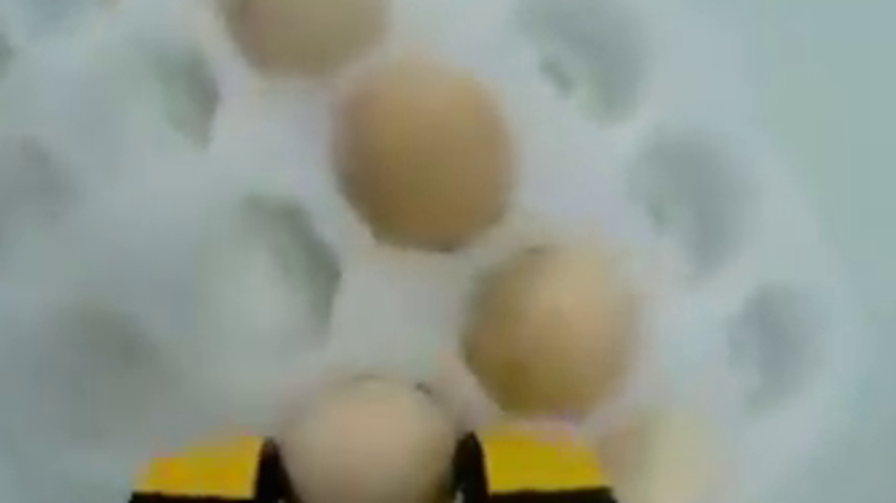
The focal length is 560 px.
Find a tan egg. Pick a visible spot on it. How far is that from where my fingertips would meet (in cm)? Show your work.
Where the fingertips would meet: at (416, 404), depth ≈ 12.8 cm
Tan egg: at (426, 164), depth ≈ 12.2 cm
Forward = object depth - fingertip depth = 12.2 - 12.8 = -0.6 cm
Right of the fingertips ≈ 0.1 cm
Down from the fingertips ≈ -5.8 cm
Total distance = √(forward² + right² + down²) = √((-0.6)² + 0.1² + (-5.8)²) = 5.8 cm
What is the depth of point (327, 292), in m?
0.13
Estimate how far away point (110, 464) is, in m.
0.14
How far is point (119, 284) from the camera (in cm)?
13.2
